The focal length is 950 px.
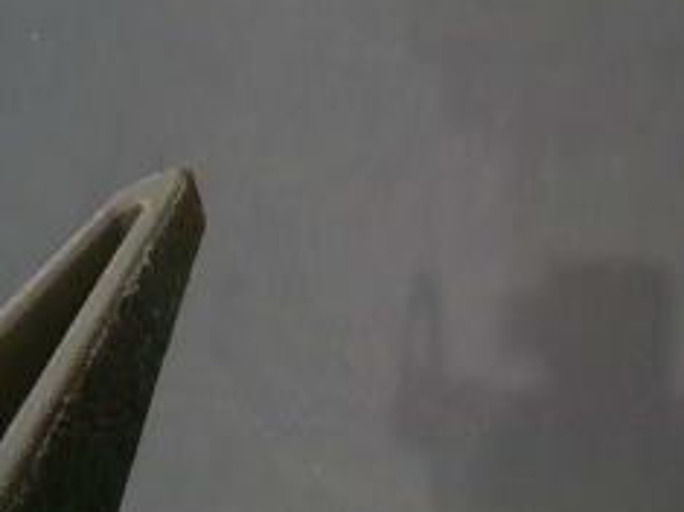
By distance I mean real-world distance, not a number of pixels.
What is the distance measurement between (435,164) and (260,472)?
0.13 m

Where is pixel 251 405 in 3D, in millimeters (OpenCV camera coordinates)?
(-31, 55, 358)

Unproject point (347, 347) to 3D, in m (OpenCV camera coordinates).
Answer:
(0.004, 0.033, 0.347)

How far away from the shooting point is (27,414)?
89mm

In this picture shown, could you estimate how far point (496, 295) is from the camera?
13.07 inches

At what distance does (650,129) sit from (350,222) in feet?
0.37

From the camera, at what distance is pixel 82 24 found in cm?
37.3

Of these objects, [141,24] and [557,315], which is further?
[141,24]

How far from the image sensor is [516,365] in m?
0.33

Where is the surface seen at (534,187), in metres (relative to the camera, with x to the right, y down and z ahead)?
(0.068, -0.024, 0.327)

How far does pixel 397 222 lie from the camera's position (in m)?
0.34

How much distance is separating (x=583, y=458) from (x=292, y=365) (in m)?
0.11

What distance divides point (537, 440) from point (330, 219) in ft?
0.36

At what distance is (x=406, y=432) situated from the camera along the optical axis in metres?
0.34

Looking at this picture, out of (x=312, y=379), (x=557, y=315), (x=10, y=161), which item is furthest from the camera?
(x=10, y=161)

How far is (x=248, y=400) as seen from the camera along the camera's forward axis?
358 millimetres

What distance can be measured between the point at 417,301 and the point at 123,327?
0.788 feet

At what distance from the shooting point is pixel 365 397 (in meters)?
0.35

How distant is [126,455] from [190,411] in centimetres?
26.4

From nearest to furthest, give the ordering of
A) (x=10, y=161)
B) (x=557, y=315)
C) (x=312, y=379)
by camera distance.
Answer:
1. (x=557, y=315)
2. (x=312, y=379)
3. (x=10, y=161)

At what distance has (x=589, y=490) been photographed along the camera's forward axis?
12.75 inches

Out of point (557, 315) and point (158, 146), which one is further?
point (158, 146)
